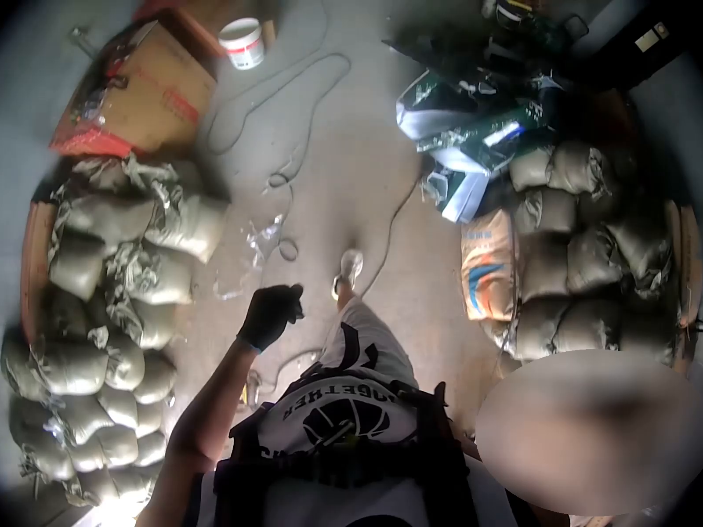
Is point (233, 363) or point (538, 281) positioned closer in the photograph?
point (233, 363)

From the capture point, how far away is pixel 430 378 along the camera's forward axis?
1.384 meters

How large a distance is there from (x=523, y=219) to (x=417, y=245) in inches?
24.29

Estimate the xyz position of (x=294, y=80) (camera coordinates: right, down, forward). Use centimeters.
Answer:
(-36.6, -123.4, 147.7)

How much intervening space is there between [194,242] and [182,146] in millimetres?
595

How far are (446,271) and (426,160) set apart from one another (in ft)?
2.106

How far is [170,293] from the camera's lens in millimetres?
1237

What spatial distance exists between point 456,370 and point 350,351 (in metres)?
1.188

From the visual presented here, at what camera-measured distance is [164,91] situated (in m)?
1.004

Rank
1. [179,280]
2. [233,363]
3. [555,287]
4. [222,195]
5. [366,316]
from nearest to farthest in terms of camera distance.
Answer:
[233,363]
[366,316]
[555,287]
[179,280]
[222,195]

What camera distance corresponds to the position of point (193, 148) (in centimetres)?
135.2

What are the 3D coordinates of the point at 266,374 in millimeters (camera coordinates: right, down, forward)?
(-466, 618, 1358)

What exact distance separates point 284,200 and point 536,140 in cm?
145.3

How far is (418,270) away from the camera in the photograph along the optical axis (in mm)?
1451

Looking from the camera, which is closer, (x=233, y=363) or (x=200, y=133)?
(x=233, y=363)

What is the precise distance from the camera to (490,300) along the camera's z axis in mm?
1216

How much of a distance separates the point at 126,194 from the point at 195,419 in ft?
4.170

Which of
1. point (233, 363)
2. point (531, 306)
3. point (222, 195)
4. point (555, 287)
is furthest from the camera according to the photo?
point (222, 195)

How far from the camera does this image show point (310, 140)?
4.809 feet

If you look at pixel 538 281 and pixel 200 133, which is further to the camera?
pixel 200 133

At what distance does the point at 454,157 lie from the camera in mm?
1329

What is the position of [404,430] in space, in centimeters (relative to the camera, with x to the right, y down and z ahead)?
(6.4, 19.3, 26.5)

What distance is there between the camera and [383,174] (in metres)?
1.477
